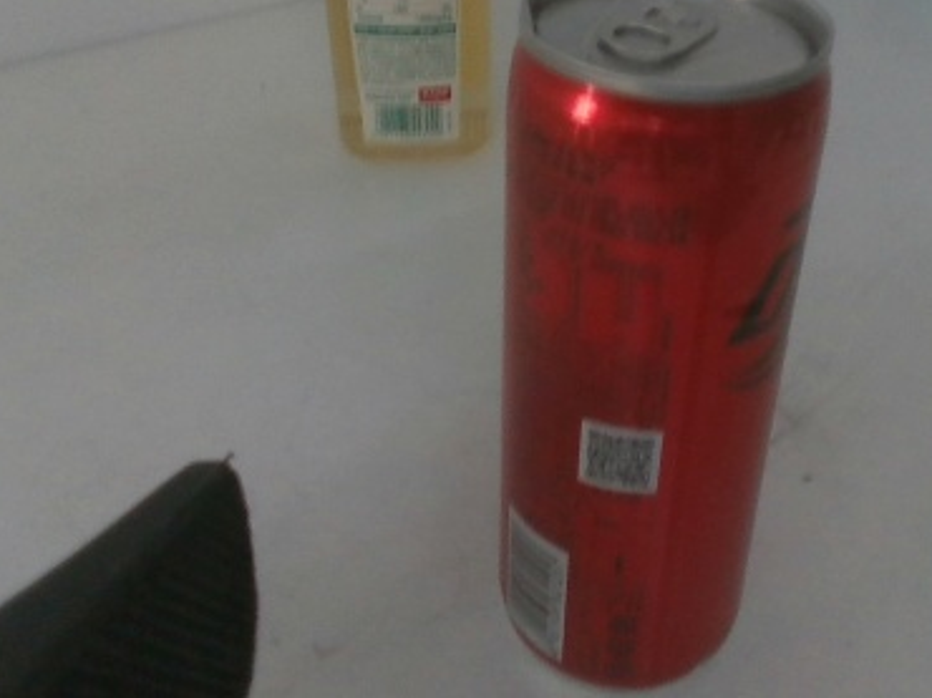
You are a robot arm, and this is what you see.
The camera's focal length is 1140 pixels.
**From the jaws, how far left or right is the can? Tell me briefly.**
Maybe 0.5 inches right.

